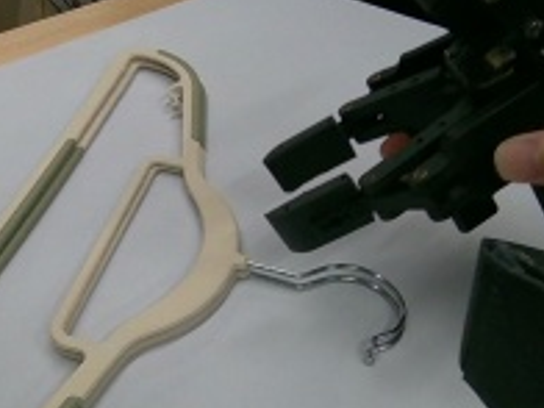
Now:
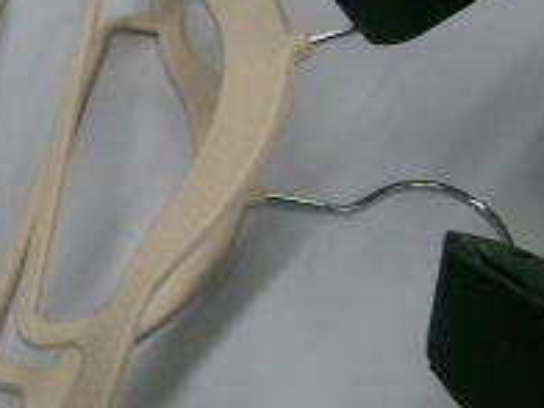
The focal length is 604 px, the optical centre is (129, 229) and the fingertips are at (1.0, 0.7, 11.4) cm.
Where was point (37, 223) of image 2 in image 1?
[82, 281]
